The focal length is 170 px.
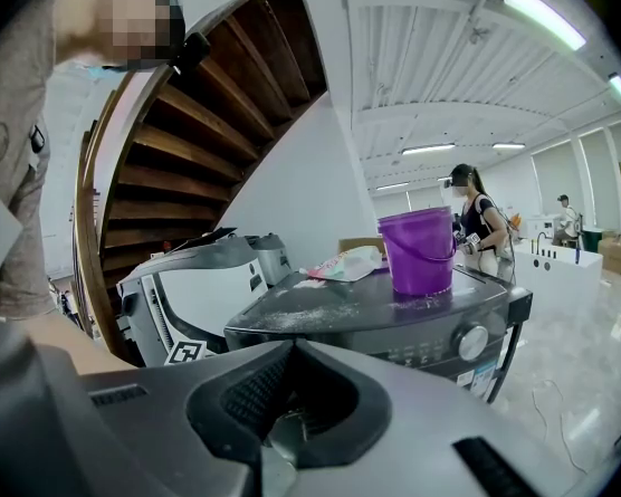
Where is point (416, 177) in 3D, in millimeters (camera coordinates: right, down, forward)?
(2694, -1847, 3823)

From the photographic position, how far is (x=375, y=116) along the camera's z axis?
2003 millimetres

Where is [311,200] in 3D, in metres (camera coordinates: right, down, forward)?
(0.008, -0.471, 1.629)

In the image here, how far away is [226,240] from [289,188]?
3.690 feet

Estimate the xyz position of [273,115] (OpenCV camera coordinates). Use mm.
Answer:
(-342, -1291, 1390)

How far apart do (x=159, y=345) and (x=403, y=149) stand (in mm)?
4193

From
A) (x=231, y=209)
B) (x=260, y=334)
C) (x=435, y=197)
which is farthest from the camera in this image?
(x=435, y=197)

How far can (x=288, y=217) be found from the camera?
1.67 metres

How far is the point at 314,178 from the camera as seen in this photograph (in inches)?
63.11

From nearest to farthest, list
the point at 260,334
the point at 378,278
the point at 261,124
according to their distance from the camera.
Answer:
the point at 260,334, the point at 378,278, the point at 261,124

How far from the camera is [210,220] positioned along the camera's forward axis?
178.7 cm

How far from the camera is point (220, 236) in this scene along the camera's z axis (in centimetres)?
71.8

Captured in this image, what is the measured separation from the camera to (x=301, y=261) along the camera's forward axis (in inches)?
67.52

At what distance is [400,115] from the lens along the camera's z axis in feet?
6.55

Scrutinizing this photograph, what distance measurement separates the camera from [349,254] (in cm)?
52.3

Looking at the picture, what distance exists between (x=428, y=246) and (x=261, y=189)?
5.538 feet

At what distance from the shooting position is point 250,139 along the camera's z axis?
57.35 inches

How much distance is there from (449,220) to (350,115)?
2.18m

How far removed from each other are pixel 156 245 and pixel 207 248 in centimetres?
140.6

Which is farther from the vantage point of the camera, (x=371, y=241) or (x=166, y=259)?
(x=371, y=241)

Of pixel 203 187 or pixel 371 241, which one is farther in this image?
pixel 203 187

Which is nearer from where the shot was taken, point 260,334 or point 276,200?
point 260,334

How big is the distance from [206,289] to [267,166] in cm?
150.7
